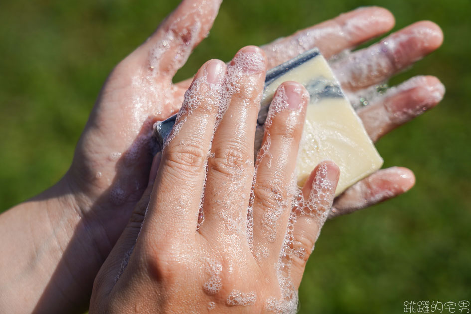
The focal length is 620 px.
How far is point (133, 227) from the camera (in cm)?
21.6
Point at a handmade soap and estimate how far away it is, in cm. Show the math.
Location: (320, 122)
Opposite edges: (172, 116), (382, 160)
Apparent span = sqrt((382 - 172)^2 + (160 - 116)^2) = 215 px
True span ≈ 8.3 cm
Depth = focal length * true span / apparent span = 620 * 8.3 / 215 = 23.9 cm
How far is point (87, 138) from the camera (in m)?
0.249
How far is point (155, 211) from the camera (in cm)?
20.0
